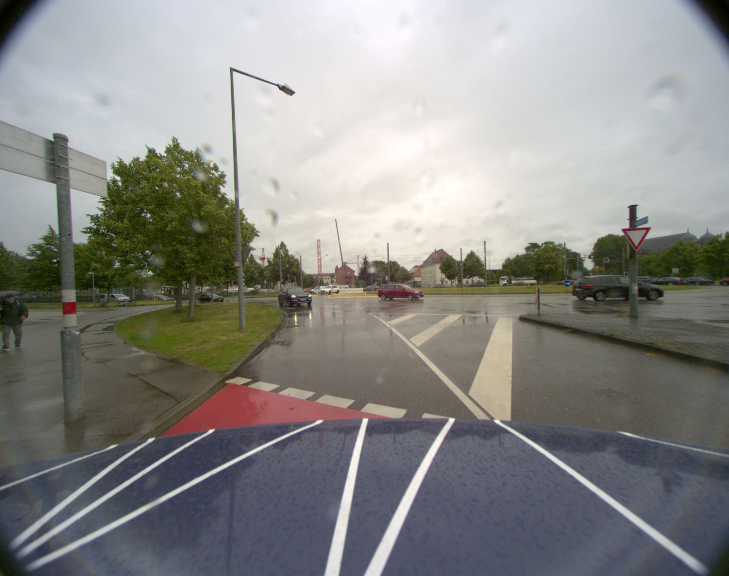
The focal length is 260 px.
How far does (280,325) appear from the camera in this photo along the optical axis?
11093 millimetres

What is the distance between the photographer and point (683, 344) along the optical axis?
17.8 feet

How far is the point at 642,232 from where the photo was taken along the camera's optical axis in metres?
8.14

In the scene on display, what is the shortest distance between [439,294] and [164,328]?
22677 millimetres

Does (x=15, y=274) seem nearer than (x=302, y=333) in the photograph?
No

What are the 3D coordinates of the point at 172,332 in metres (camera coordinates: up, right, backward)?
(-1.74, -8.12, -10.73)

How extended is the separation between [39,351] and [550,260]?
88.1 m

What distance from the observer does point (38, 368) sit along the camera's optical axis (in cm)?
601

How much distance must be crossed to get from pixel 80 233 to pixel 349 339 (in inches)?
792

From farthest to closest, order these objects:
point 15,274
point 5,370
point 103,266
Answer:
point 15,274, point 103,266, point 5,370

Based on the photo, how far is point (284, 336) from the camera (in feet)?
29.7

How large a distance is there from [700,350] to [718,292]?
95.1 ft

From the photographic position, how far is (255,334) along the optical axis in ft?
29.2

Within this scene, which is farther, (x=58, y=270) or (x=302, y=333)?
(x=58, y=270)

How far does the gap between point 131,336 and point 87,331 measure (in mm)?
4182

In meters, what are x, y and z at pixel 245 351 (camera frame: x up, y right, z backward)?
(-1.59, -3.16, -6.73)

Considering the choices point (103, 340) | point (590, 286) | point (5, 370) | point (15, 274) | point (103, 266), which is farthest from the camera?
point (15, 274)

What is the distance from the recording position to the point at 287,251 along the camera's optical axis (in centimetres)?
7168

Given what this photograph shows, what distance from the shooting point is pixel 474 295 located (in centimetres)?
2480

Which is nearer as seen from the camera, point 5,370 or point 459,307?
point 5,370

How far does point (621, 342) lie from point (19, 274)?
282 feet

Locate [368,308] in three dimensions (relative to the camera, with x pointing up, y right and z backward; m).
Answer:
(-1.24, 0.18, -18.07)

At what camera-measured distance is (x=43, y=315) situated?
2.80 m
